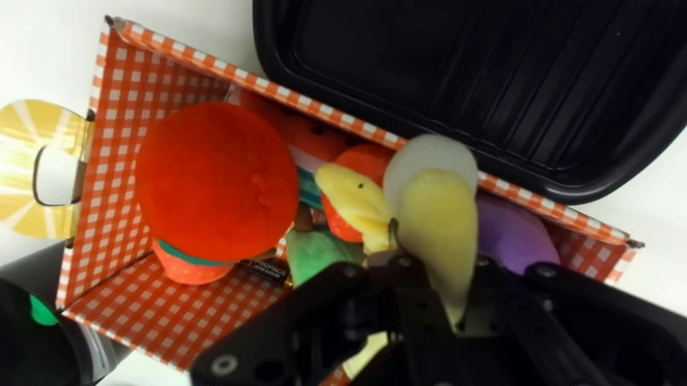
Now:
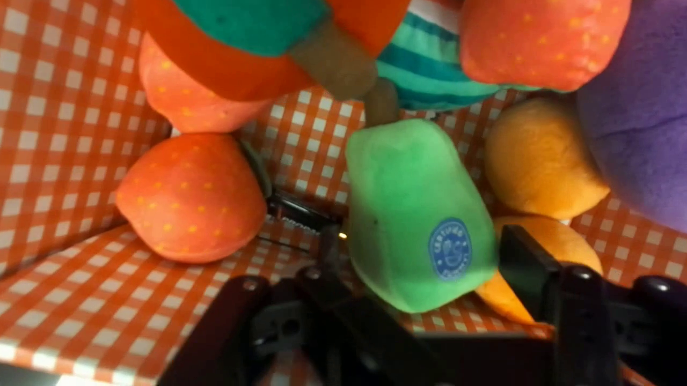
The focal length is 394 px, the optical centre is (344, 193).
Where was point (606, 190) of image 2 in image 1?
hidden
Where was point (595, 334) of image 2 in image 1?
on the gripper
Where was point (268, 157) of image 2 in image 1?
hidden
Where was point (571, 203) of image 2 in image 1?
hidden
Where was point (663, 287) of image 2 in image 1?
on the gripper
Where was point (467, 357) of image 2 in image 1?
on the gripper
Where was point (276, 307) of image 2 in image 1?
on the gripper
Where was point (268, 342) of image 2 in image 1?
on the gripper
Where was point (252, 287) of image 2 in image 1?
on the gripper
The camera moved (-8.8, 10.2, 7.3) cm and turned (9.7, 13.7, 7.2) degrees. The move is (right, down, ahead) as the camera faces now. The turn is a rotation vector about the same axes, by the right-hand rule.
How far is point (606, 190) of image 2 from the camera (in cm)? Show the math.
Same point in image 1: hidden, so can't triangulate
Depth by eye ≈ 16.7 cm
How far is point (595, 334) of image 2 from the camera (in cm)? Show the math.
Same point in image 1: it moves with the camera, so can't triangulate
Depth by eye ≈ 8.7 cm
